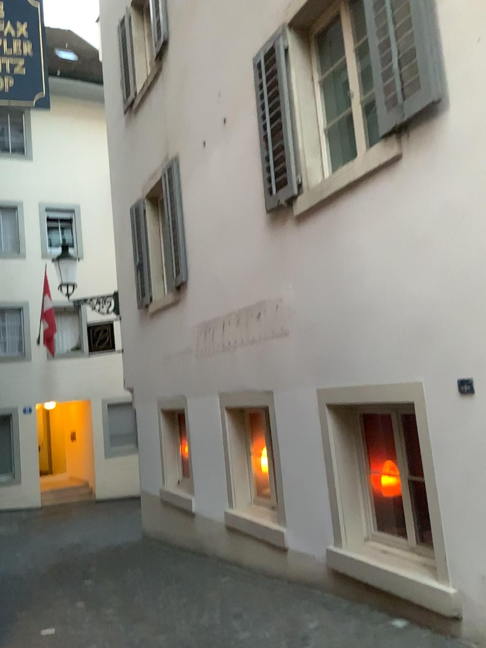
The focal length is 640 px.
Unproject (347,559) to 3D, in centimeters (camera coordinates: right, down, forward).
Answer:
(73, 164, 457)

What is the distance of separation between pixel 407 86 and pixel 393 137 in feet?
1.08

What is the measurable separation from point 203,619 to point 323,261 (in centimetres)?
270

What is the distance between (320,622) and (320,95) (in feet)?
12.2

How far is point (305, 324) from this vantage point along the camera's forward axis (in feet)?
16.1

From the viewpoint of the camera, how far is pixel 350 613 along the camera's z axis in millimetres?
4333

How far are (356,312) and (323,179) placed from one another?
41.1 inches

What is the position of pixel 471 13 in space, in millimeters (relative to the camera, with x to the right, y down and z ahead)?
(1190, -1615, 3295)

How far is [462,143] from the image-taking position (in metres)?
3.41

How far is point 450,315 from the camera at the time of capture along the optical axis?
3583mm

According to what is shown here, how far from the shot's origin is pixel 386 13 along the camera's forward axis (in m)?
3.78

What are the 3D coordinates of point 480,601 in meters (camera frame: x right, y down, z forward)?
(1.26, 1.47, 3.48)

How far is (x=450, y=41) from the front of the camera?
136 inches

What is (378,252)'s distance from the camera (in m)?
4.13

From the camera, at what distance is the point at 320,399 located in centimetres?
488

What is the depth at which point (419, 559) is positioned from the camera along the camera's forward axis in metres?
4.07

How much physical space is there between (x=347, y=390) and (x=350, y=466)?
626mm
